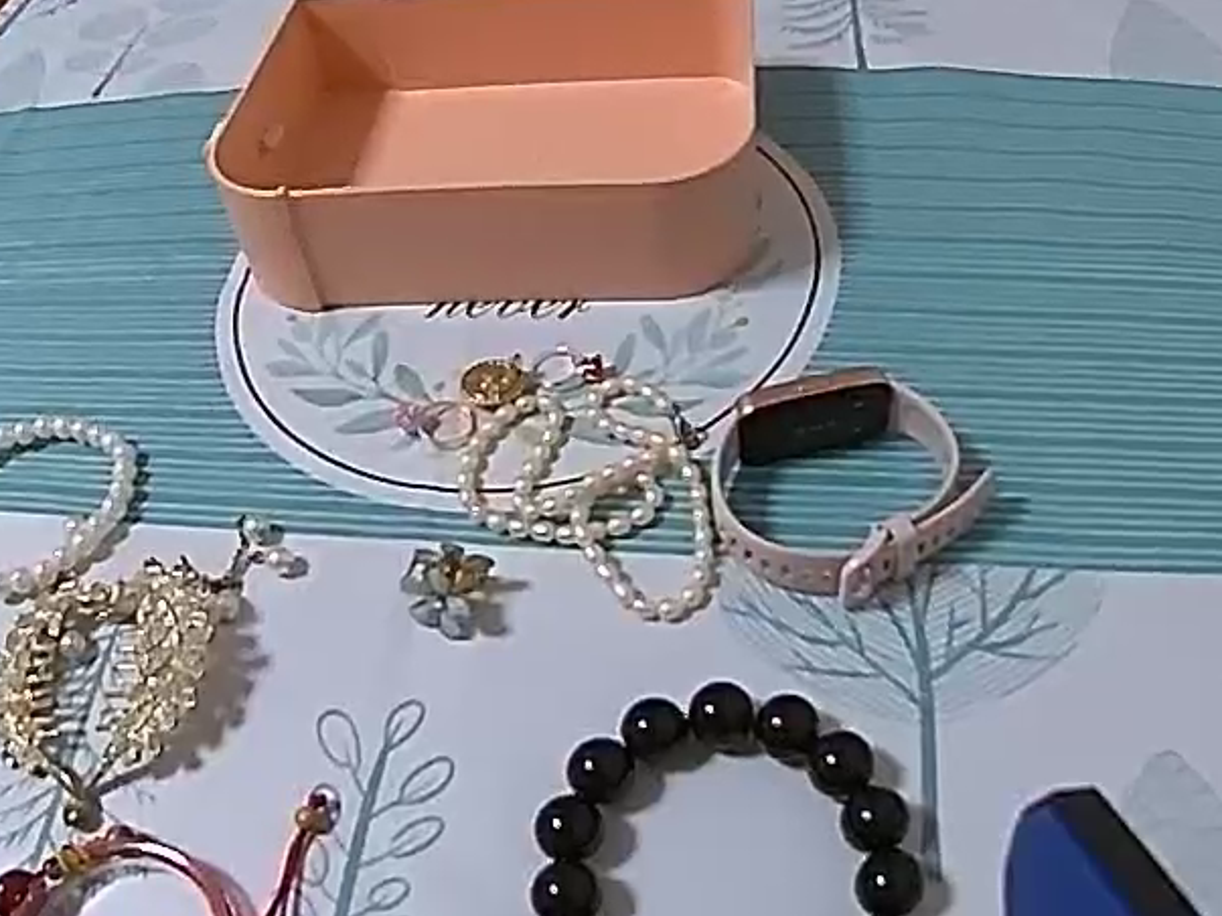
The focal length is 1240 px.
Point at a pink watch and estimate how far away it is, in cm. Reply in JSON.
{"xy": [846, 406], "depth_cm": 31.9}
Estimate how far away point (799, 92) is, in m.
0.445
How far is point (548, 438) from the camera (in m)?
0.348
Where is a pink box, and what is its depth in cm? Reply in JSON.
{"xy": [507, 140], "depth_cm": 44.9}
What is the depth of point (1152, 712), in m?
0.261
